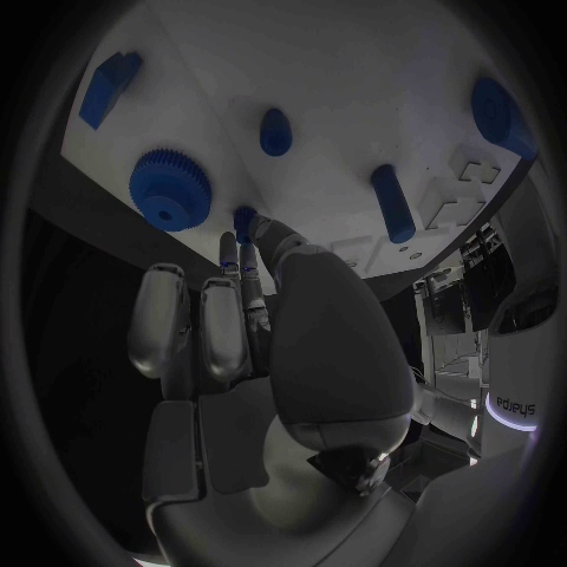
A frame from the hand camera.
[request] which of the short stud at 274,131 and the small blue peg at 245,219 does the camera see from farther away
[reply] Looks like the small blue peg.
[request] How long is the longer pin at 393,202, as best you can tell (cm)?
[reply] It's 4.0 cm long.
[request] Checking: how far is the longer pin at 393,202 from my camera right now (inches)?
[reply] Depth: 2.8 in.
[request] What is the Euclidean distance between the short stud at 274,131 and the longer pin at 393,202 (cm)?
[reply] Looks like 7.1 cm.
